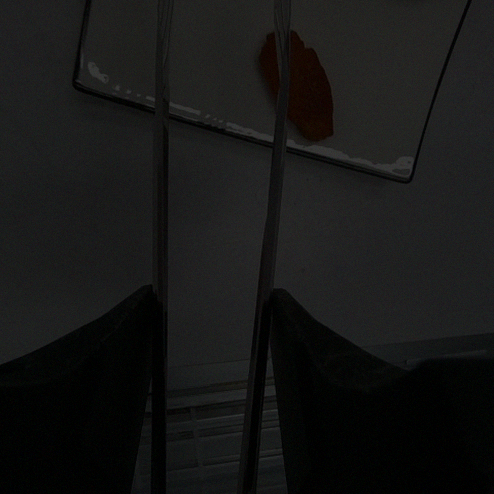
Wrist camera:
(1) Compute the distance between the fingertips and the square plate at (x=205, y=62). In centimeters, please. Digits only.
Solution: 15.4
